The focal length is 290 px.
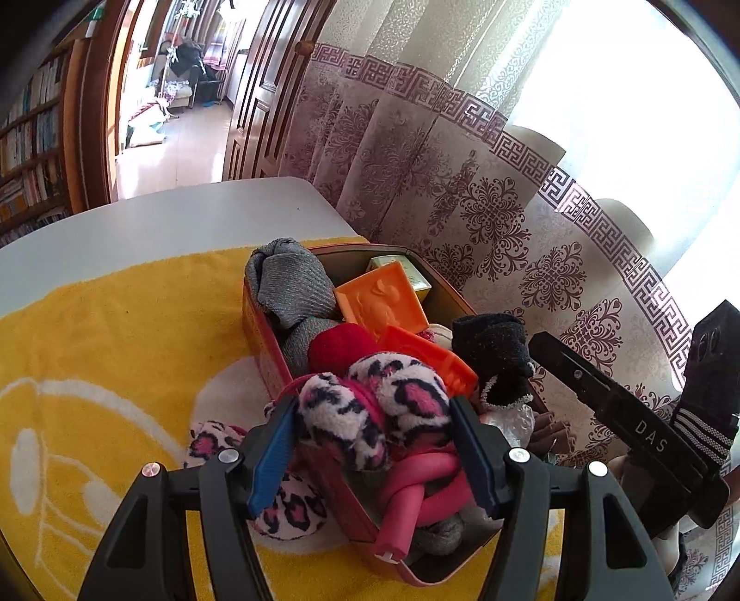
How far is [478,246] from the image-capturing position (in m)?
0.506

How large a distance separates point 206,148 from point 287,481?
2.786m

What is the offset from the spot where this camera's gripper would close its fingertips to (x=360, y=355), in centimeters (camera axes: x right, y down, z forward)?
(-0.8, -1.8, 2.6)

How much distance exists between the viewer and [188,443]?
0.150m

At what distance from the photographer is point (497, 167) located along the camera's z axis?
408 millimetres

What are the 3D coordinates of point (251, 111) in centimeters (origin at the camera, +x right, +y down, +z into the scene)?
(-52.9, -92.1, 87.8)

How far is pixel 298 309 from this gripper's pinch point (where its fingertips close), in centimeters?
7.1

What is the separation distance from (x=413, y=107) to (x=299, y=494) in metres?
0.394

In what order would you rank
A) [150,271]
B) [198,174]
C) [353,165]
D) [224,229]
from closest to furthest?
[150,271], [224,229], [353,165], [198,174]

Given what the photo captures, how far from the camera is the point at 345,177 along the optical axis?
419mm

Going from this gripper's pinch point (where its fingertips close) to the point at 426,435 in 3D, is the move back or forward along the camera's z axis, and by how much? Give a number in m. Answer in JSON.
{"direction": "back", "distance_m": 0.035}

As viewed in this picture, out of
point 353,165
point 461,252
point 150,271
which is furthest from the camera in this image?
point 461,252

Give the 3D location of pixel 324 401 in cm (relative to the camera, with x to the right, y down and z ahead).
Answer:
(-1.8, 2.7, 9.6)

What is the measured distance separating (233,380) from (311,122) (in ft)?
1.960

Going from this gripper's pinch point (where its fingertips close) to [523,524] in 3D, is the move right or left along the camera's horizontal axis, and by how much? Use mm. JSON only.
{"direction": "right", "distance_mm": 34}

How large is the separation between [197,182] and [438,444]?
2135 millimetres

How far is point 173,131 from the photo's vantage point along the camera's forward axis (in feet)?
6.238

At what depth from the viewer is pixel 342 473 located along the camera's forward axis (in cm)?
12.1

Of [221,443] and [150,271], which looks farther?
[150,271]

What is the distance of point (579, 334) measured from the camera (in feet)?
1.074

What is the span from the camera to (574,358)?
130 millimetres

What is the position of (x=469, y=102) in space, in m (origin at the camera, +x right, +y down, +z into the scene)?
(0.117, -0.274, 0.256)

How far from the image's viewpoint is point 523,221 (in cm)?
31.9

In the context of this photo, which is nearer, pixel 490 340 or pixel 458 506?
pixel 458 506

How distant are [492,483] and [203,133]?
3.351 metres

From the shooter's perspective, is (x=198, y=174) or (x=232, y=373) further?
(x=198, y=174)

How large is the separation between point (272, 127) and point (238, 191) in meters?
0.688
